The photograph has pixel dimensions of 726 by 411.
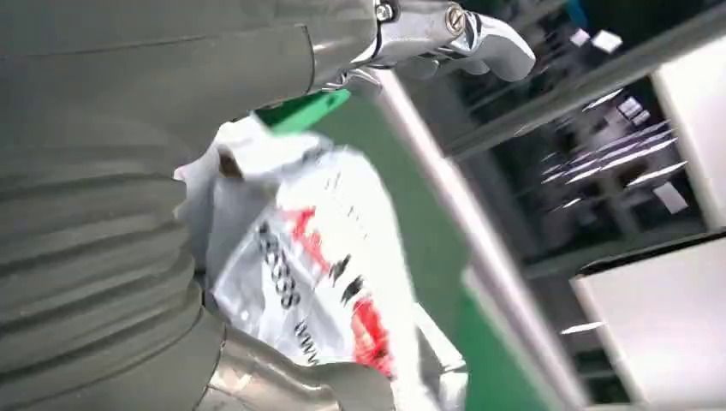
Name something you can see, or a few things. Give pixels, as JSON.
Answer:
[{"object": "parcel", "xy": [318, 266]}]

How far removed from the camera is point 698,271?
2.022 meters

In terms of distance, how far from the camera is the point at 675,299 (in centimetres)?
210.7

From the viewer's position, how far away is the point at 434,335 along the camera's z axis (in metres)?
0.416

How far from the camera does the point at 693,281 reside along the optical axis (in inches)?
80.42
